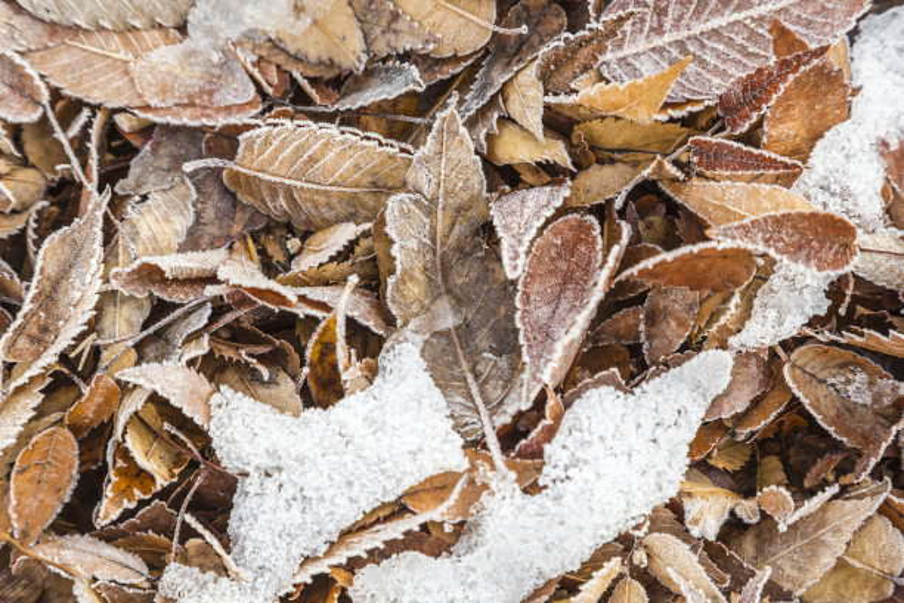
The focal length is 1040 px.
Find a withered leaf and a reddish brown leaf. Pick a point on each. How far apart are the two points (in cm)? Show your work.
Withered leaf: at (454, 277), depth ~ 27.7 cm
Reddish brown leaf: at (798, 238), depth ~ 26.0 cm
Offset in the image plane ~ 8.6 cm
Depth offset = 27.7 - 26.0 = 1.7 cm
Straight-line distance = sqrt(offset in the image plane**2 + depth offset**2) = sqrt(8.6**2 + 1.7**2) = 8.8 cm
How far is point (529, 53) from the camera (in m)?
0.28
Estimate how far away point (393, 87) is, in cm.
28.3
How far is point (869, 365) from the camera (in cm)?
28.5
